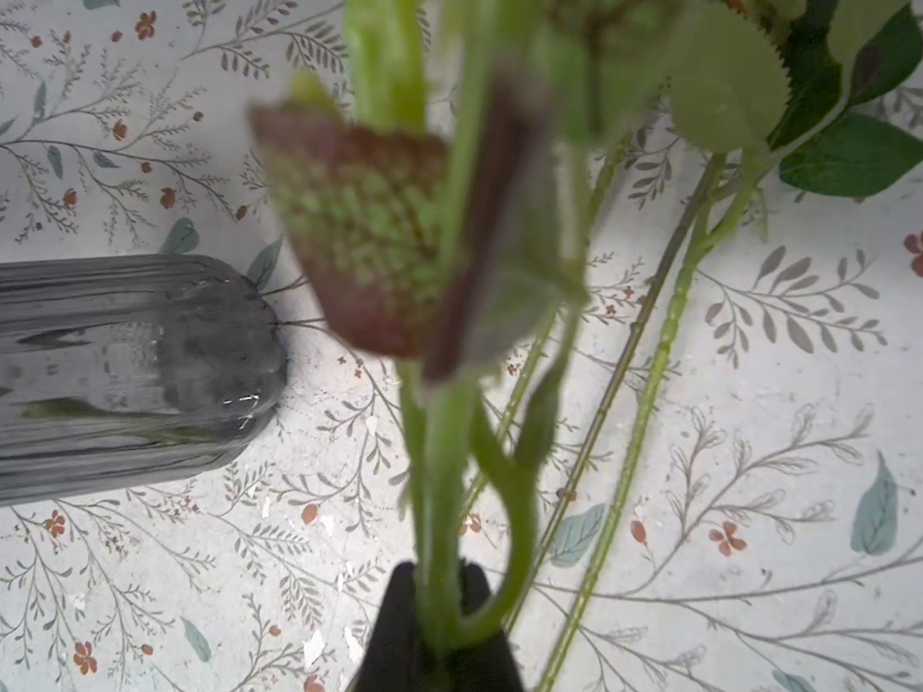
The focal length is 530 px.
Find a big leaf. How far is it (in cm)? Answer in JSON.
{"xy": [863, 153], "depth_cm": 18.8}
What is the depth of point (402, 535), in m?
0.25
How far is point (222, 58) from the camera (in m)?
0.30
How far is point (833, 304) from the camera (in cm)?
20.1
